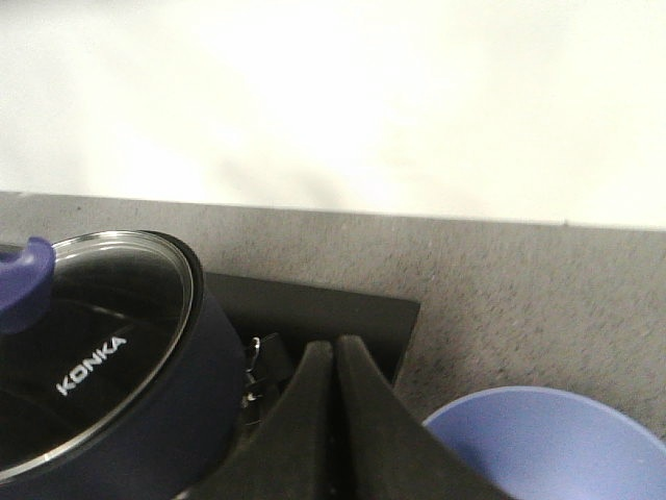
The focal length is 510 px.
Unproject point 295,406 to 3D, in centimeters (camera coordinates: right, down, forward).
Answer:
(-0.7, 2.7, 8.4)

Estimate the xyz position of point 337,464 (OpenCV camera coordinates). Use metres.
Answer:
(0.000, 0.040, 0.092)

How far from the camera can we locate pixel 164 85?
1.681 ft

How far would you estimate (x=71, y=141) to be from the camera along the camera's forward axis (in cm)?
62.6

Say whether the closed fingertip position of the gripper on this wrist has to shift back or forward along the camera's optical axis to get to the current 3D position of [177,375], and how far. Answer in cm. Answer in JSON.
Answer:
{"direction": "forward", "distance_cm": 14.8}

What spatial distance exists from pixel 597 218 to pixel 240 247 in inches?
13.48

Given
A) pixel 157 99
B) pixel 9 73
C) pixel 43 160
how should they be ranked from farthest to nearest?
1. pixel 43 160
2. pixel 9 73
3. pixel 157 99

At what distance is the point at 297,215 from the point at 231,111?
127 mm

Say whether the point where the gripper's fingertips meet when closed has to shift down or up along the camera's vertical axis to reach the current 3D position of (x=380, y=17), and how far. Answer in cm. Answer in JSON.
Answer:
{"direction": "up", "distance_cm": 20.2}

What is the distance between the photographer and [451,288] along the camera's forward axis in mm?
430

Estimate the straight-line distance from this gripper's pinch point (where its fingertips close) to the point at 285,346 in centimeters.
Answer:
31.5

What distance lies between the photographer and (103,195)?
0.69 m

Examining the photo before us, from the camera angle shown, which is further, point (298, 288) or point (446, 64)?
point (298, 288)

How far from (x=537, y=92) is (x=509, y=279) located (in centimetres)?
14.8

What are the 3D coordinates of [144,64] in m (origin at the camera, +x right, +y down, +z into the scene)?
(-0.189, -0.171, 0.503)

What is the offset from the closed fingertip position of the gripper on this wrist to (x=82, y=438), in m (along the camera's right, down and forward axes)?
(-0.113, 0.056, 0.109)

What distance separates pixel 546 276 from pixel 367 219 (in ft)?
0.60

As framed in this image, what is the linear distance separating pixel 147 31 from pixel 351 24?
0.663ft

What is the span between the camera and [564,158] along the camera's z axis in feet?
1.37

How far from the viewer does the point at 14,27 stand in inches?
20.85

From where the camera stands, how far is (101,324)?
11.00 inches

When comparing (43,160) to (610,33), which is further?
(43,160)

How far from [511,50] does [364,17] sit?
11.3 cm

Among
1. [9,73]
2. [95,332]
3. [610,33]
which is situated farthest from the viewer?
[9,73]

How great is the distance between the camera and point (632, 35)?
13.35 inches

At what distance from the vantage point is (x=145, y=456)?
0.26m
